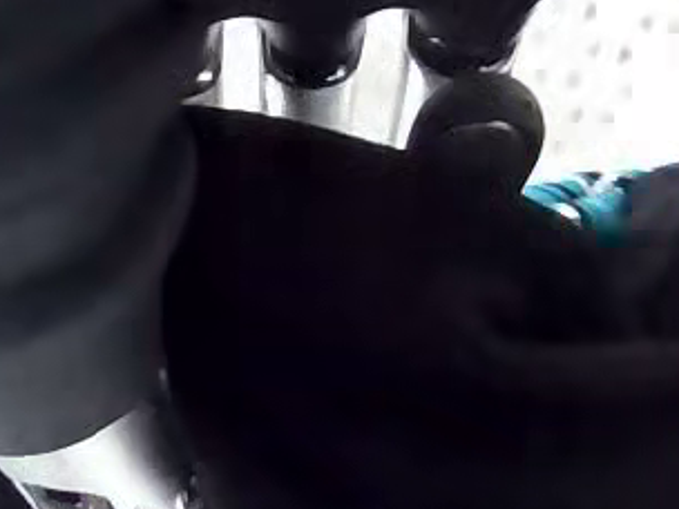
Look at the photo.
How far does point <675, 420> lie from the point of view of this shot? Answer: 102 mm.
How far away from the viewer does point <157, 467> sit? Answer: 86 mm.
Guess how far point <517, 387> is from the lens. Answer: 98 mm.
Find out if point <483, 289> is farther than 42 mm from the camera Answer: Yes.
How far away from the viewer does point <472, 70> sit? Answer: 94 mm.
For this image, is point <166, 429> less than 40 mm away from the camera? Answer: No.
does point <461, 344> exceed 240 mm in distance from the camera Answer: No.
